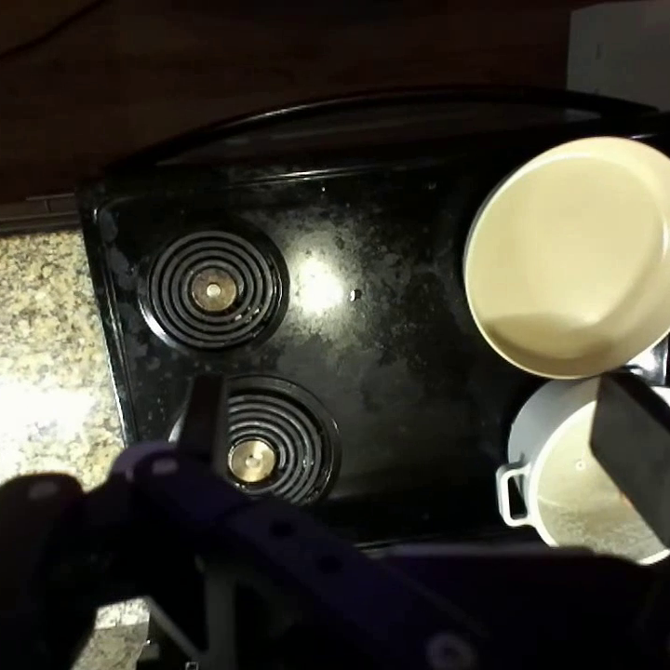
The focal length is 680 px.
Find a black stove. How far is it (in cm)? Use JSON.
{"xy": [277, 263], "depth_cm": 84.1}
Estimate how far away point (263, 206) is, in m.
0.823
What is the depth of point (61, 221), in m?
0.890
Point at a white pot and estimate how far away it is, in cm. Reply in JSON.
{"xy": [579, 515], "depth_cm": 86.2}
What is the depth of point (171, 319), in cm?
84.7
